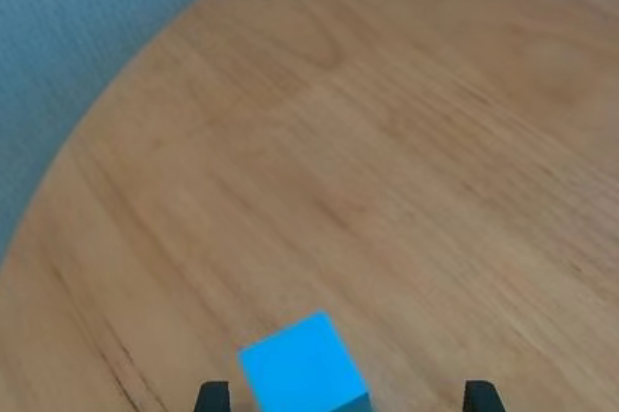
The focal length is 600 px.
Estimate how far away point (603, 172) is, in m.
0.231
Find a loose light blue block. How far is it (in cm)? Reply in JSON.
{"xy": [306, 383], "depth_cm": 17.2}
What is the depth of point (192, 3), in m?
0.338
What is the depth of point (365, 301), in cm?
21.8
